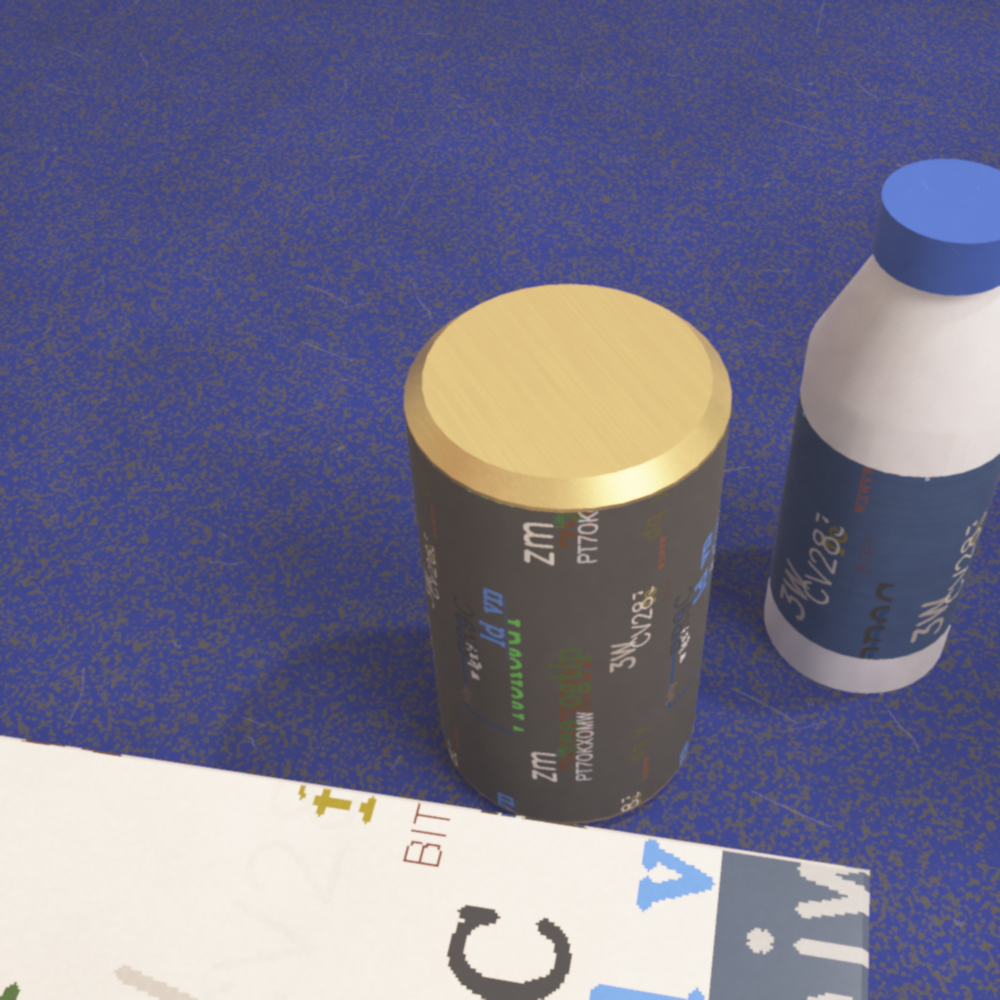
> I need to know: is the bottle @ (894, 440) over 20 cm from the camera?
yes
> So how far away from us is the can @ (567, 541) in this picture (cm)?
26.1
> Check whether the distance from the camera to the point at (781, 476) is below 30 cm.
no
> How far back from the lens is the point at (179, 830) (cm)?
16.1
